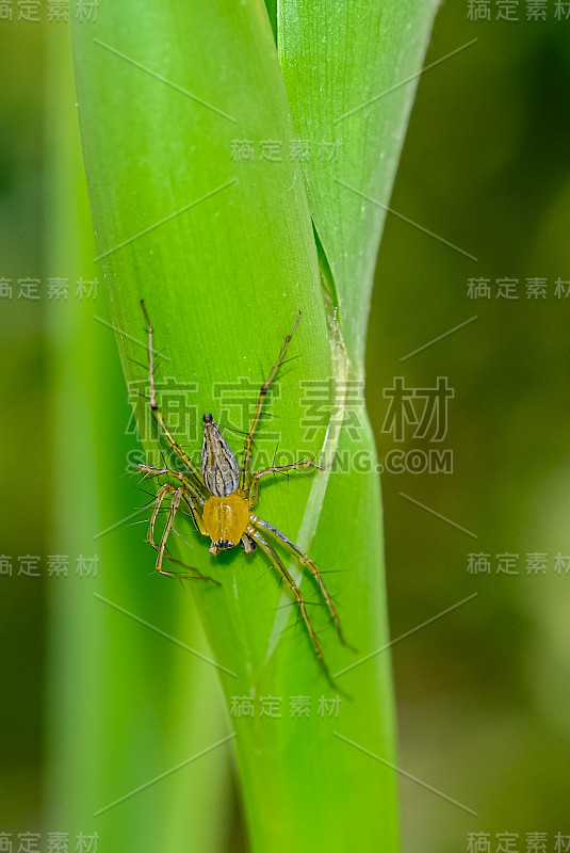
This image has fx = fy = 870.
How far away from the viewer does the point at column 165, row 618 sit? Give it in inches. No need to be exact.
2 in.
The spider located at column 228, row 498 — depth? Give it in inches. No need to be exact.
2 in.
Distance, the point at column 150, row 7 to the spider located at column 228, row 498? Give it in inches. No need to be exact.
1 in.
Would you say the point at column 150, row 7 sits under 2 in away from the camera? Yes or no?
Yes.
